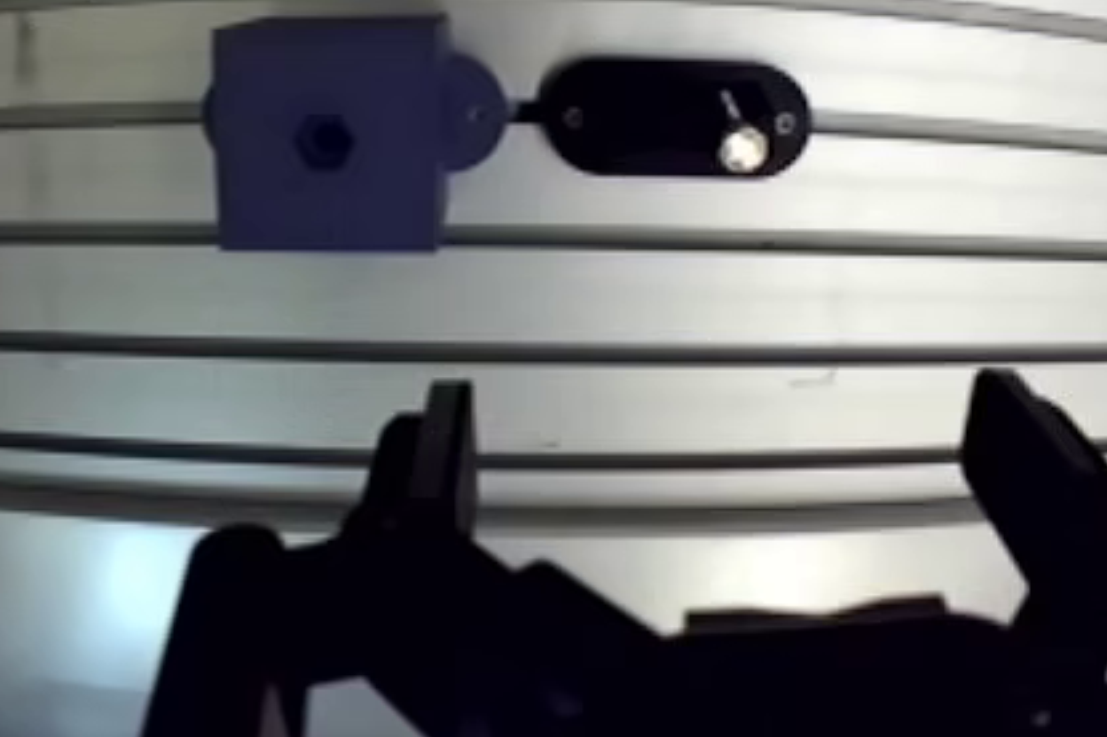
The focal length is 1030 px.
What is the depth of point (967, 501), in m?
0.46
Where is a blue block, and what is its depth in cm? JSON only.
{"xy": [328, 134], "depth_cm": 33.2}
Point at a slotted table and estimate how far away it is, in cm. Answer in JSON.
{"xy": [807, 307], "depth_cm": 42.3}
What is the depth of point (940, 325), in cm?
42.8
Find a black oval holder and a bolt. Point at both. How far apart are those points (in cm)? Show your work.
Black oval holder: at (674, 115), depth ~ 38.6 cm
Bolt: at (746, 145), depth ~ 34.8 cm
Offset across the image ~ 2.6 cm
Depth offset = 38.6 - 34.8 = 3.8 cm
Straight-line distance = sqrt(offset across the image**2 + depth offset**2) = sqrt(2.6**2 + 3.8**2) = 4.6 cm
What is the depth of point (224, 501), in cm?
44.1
